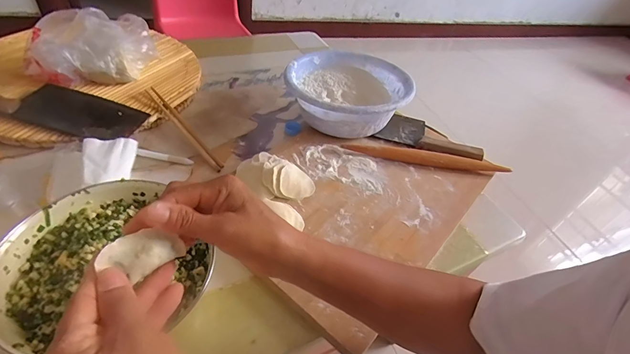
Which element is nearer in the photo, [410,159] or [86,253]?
[86,253]

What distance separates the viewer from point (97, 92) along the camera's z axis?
0.634 meters

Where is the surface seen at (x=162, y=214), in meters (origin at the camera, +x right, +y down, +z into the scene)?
(-0.107, 0.026, 0.238)

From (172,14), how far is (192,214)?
139.2 centimetres

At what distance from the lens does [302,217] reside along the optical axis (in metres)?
0.483

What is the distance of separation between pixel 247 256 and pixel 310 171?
31.9 centimetres

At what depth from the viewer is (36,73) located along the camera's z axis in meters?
0.615

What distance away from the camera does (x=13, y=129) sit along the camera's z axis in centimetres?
53.3

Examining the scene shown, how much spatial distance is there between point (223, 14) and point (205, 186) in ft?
4.274

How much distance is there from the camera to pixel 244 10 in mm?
1740

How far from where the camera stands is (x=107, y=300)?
0.206 meters

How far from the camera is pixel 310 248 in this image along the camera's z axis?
27.8 centimetres

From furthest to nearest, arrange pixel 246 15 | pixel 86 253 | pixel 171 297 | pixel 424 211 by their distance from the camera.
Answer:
pixel 246 15, pixel 424 211, pixel 86 253, pixel 171 297

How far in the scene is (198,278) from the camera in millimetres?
354

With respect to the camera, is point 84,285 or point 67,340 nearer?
point 67,340

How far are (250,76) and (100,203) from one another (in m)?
0.484

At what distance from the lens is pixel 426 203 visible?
0.555 m

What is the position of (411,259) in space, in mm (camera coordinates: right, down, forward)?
(131, 113, 466)

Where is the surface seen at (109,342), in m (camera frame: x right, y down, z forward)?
(-0.109, 0.088, 0.181)

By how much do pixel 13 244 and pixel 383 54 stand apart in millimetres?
1851

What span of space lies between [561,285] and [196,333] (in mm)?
338

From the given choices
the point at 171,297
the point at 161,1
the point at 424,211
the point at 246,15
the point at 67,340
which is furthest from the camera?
the point at 246,15

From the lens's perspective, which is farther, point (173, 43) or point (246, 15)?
point (246, 15)
